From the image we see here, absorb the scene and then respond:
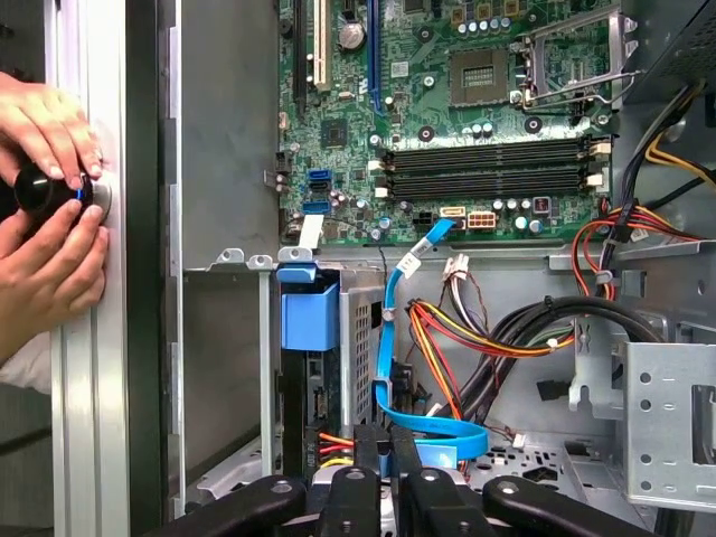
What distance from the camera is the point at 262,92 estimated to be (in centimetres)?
33.9

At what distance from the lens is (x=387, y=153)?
319mm

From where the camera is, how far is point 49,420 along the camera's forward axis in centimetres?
127.5

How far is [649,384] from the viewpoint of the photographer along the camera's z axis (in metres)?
0.161

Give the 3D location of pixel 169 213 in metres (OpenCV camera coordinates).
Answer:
(-0.091, -0.029, 0.212)

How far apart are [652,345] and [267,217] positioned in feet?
0.883

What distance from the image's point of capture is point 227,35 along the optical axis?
29.4 cm

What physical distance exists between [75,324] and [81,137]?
18.4cm

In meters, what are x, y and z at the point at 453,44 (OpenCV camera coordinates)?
(0.070, -0.169, 0.321)

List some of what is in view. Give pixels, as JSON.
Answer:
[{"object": "blue cable", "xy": [386, 337]}]

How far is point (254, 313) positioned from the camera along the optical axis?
1.074ft

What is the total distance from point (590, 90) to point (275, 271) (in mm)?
237

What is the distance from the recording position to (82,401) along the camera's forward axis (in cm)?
43.9

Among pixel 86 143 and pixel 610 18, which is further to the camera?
pixel 86 143

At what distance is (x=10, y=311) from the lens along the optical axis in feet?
1.307

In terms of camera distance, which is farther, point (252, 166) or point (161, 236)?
point (252, 166)

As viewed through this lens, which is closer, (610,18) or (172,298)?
(172,298)

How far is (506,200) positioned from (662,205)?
10.1 cm
